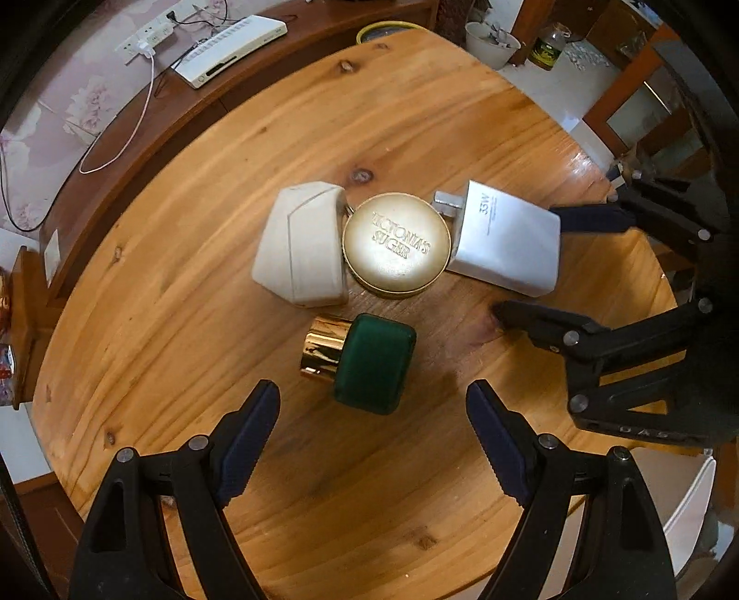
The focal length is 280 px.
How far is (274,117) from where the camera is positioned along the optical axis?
0.157 m

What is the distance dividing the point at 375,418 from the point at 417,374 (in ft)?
0.104

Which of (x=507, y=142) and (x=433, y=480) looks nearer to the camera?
(x=433, y=480)

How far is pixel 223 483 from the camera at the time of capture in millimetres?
59

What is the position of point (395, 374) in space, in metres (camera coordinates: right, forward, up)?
(0.009, 0.104, -0.024)

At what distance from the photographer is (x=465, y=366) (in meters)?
0.140

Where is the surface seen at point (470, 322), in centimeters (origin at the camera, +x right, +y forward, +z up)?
(5.2, 14.3, -0.7)

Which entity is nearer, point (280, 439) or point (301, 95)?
point (280, 439)

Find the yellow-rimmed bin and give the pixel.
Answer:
(388, 32)

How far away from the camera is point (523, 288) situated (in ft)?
0.422

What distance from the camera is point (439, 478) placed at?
0.440 ft

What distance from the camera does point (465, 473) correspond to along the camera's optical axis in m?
0.134

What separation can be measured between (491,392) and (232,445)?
9.2cm

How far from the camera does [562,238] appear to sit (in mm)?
148

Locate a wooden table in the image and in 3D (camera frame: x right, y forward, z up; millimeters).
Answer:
(184,194), at (-127, 151, 78)

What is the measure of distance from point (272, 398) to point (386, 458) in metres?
0.072

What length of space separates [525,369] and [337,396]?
0.345ft

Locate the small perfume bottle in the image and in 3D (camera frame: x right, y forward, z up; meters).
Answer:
[358, 363], at (-0.005, 0.104, -0.020)

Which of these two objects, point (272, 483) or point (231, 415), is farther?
point (272, 483)

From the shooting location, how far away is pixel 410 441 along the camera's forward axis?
137 millimetres
